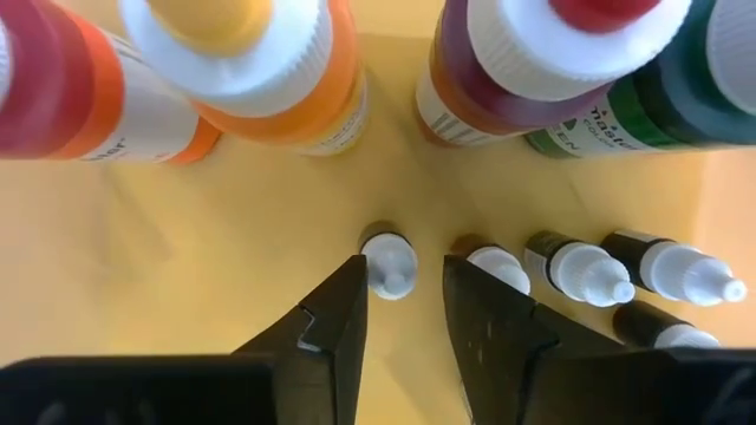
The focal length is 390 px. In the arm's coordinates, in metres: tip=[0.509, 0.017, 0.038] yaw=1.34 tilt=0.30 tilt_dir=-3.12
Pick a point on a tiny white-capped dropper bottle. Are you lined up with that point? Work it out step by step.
Tiny white-capped dropper bottle: at (388, 260)
Spot straight below the gripper: (412, 267)
Gap right in the image ≈ -0.008 m
Gap up in the image ≈ 0.003 m
Image right, in the arm's axes = (cos(yaw), sin(yaw)) = (cos(1.34), sin(1.34)) = (0.229, 0.973)
Image up, in the arm's axes = (-sin(yaw), cos(yaw)) = (-0.973, 0.229)
Move = gap right × image right + gap up × image up = -0.008 × (0.229, 0.973) + 0.003 × (-0.973, 0.229) = (-0.005, -0.007) m
New position = tip + move = (0.509, 0.017) + (-0.005, -0.007) = (0.504, 0.010) m
Length of the move = √((-0.005)² + (-0.007)²) = 0.009 m
Lined up (within 0.02 m)? 0.009 < 0.02, so yes
